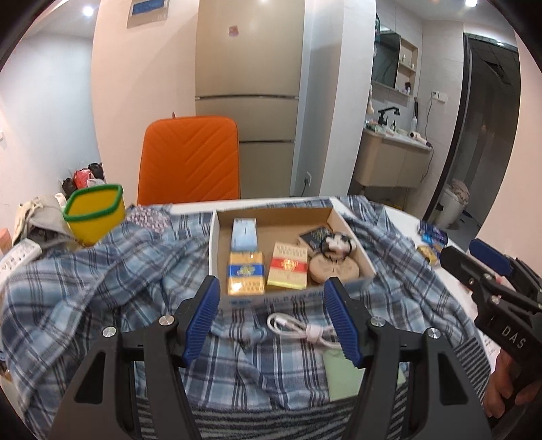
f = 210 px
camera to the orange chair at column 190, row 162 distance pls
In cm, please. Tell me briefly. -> 61.1 centimeters, roughly.
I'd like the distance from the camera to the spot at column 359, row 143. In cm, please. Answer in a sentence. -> Its depth is about 120.0 centimeters.
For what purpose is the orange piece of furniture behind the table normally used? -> Sitting on.
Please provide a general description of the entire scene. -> A table covered with rumpled plaid fabric holds an open box of assorted small items, with a white cable and a green object lying in front of it. Dark gripper jaws extend into the lower part of the view. Behind the table are a chair, pale walls and a tall cabinet, with a washbasin area to the right.
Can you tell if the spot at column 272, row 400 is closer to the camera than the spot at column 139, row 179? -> Yes
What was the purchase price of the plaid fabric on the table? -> The price cannot be determined from the photo.
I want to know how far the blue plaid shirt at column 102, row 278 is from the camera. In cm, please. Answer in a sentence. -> It's about 17.3 centimeters away.
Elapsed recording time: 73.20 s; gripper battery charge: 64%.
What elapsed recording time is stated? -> 73.20 s.
